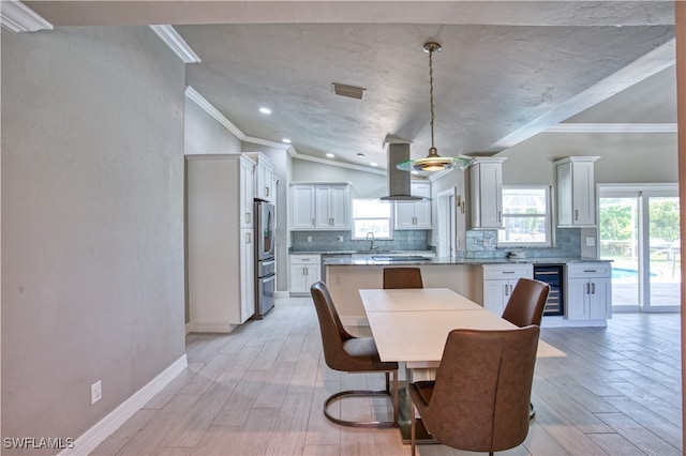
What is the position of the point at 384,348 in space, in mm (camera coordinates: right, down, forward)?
(205, 600, 1689)

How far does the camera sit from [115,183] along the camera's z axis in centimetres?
229

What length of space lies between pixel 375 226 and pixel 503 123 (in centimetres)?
395

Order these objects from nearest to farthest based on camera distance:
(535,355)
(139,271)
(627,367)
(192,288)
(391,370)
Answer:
1. (535,355)
2. (391,370)
3. (139,271)
4. (627,367)
5. (192,288)

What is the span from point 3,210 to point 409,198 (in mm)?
3688

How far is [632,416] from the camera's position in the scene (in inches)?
92.1

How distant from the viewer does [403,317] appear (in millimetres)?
2258

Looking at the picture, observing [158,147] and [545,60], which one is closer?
[545,60]

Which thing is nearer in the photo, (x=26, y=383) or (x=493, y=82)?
(x=26, y=383)

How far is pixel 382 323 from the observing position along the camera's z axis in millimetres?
2111

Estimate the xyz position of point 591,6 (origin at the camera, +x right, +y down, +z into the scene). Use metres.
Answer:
(1.14, -1.02, 1.56)

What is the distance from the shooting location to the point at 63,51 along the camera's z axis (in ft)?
6.20

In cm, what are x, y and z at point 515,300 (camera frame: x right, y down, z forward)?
(133, 56, 262)

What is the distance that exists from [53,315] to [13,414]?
46 cm

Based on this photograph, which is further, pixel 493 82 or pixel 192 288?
pixel 192 288

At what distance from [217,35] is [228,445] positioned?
9.91ft

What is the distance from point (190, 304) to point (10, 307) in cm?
290

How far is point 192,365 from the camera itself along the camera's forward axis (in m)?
3.29

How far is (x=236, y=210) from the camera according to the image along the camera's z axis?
4.33 m

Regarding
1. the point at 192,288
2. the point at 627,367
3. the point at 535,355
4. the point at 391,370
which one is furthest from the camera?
the point at 192,288

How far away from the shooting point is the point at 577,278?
448 centimetres

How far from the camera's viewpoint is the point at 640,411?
2.41 metres

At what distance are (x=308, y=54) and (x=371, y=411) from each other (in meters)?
2.79
